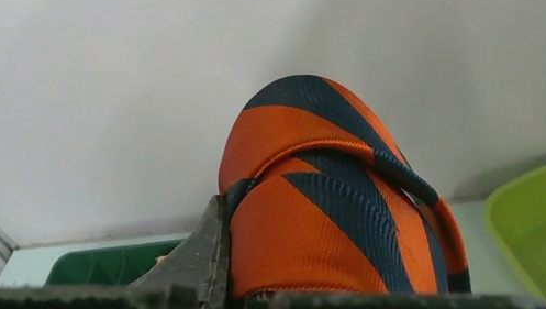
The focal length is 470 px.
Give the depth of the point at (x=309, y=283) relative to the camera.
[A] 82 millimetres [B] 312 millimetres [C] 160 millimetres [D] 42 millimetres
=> [A]
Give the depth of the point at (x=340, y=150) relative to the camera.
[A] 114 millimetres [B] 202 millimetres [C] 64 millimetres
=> [A]
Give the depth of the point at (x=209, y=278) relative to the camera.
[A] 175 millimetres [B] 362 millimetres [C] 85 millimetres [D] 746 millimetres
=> [C]
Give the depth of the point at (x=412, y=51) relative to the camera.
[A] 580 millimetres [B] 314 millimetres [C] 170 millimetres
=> [A]
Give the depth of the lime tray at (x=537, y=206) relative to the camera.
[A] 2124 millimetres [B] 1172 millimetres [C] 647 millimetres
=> [C]
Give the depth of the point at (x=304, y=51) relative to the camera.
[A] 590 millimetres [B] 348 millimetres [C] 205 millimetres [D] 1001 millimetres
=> [A]
